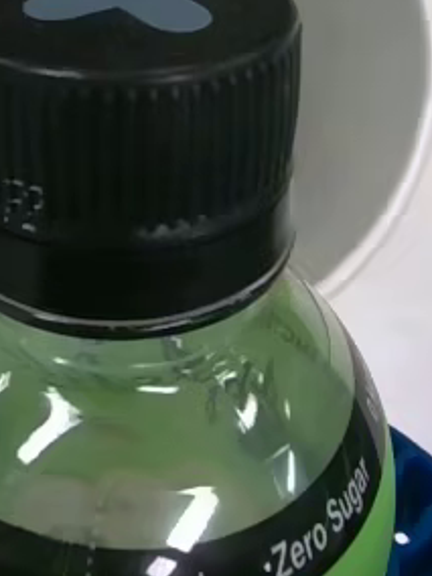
camera to the spot at pixel (321,122) longer than camera to the spot at pixel (412,224)? Format: JSON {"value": false}
please estimate depth for the spot at pixel (422,394)
Measure in cm. Format: JSON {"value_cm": 49.1}
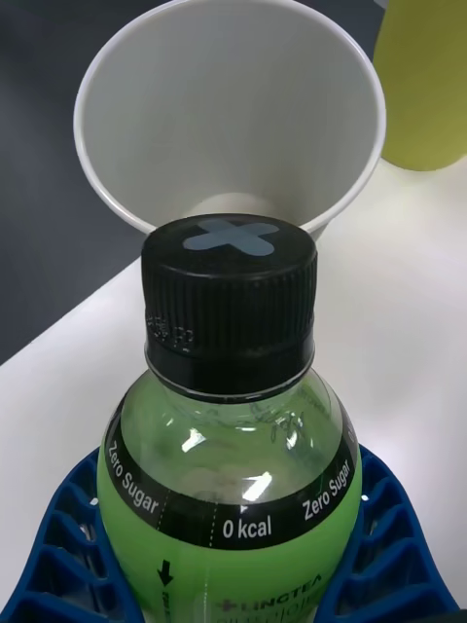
camera to the spot at pixel (240,162) longer than camera to the spot at pixel (137,71)? Format: JSON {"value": true}
please estimate depth for the spot at pixel (386,151)
Measure in cm. Format: JSON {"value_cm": 49.4}
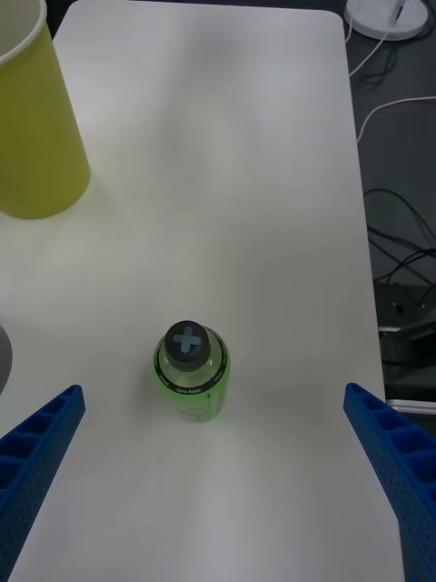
camera to the plastic bottle at (191,368) longer than camera to the spot at pixel (140,569)? Format: JSON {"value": false}
please estimate depth for the spot at pixel (141,140)
Measure in cm. Format: JSON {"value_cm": 61.3}
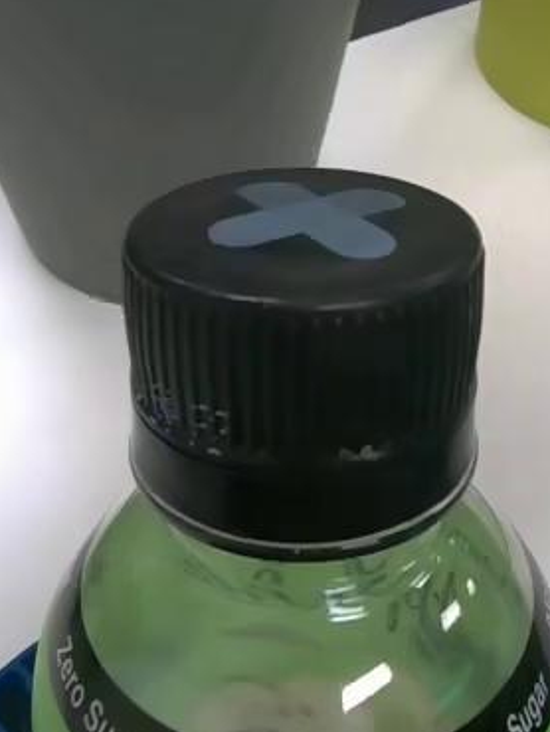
camera to the spot at pixel (123,139) longer than camera to the spot at pixel (32,388)? Format: JSON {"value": false}
please estimate depth for the spot at pixel (483,448)
Measure in cm. Format: JSON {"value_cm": 36.6}
